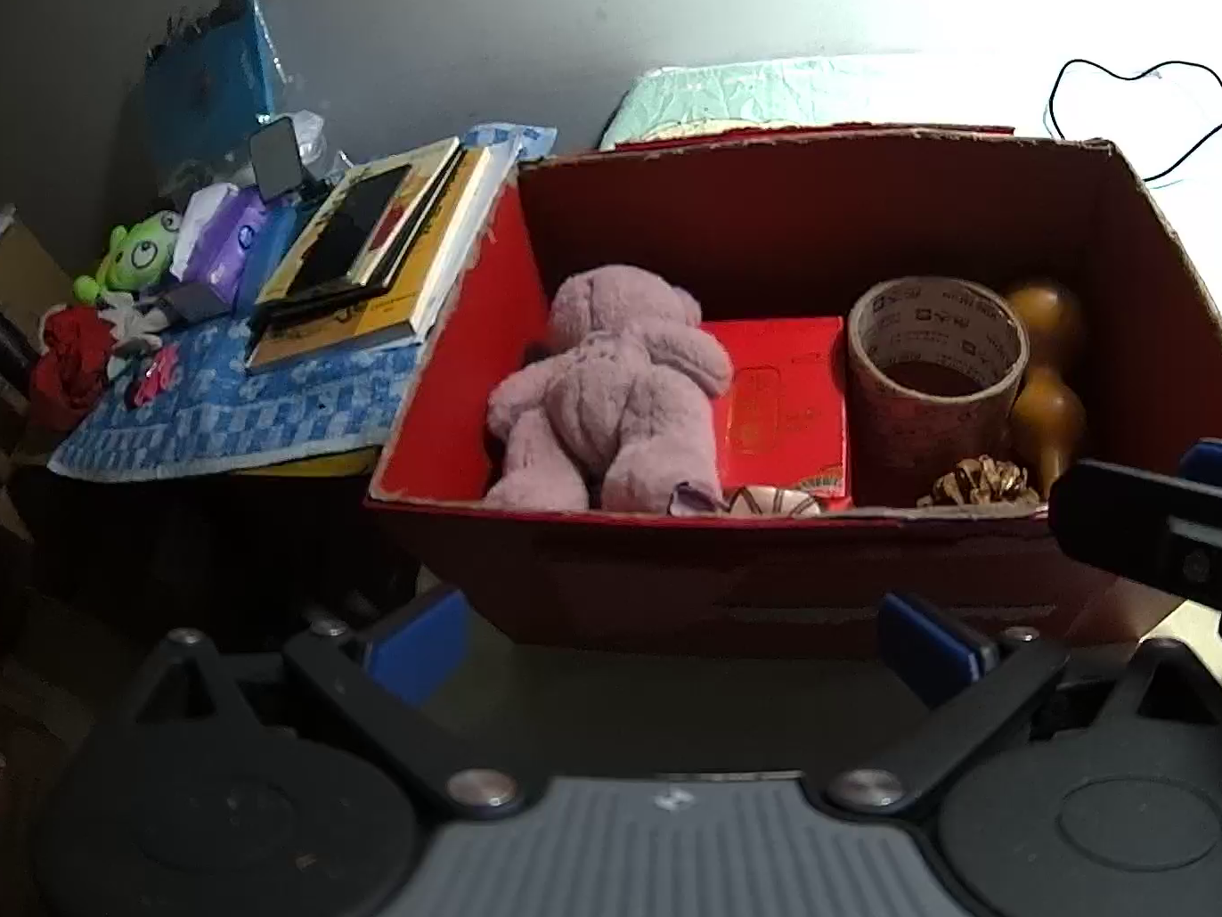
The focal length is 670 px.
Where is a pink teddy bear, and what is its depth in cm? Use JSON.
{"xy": [615, 409], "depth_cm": 24.2}
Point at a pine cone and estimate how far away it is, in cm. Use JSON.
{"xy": [977, 481], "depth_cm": 25.2}
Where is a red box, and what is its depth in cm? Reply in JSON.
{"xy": [779, 421], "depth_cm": 28.0}
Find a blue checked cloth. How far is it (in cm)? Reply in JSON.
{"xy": [224, 417], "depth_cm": 44.5}
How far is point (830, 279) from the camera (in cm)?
32.0
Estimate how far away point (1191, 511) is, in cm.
8.1
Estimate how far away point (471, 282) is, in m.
0.25
